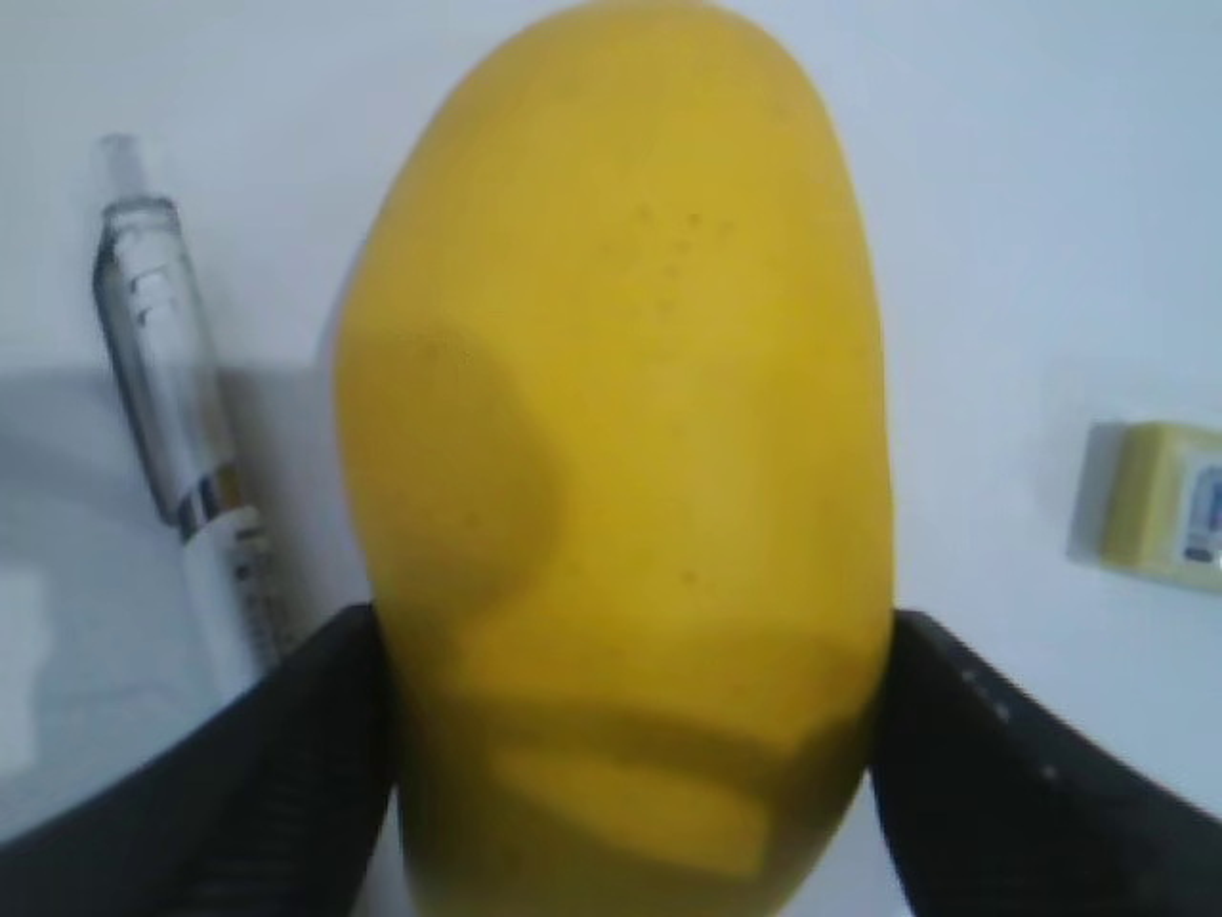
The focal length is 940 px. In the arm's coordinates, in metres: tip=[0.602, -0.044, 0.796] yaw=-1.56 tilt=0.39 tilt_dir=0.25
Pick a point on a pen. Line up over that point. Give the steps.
Pen: pixel (146, 291)
Where the gripper would land: (628, 671)
Error right in the image ≈ -0.069 m
Error up in the image ≈ 0.050 m
Image right, in the arm's axes = (cos(yaw), sin(yaw)) = (cos(-1.56), sin(-1.56)) = (0.011, -1.000)
Image up, in the arm's axes = (-sin(yaw), cos(yaw)) = (1.000, 0.011)
Move = error right × image right + error up × image up = -0.069 × (0.011, -1.000) + 0.050 × (1.000, 0.011) = (0.049, 0.070) m
New position = tip + move = (0.602, -0.044) + (0.049, 0.070) = (0.651, 0.026) m
Length of the move = √(0.049² + 0.070²) = 0.085 m
Lined up before the move (within 0.02 m)? 0.085 ≥ 0.02, so no
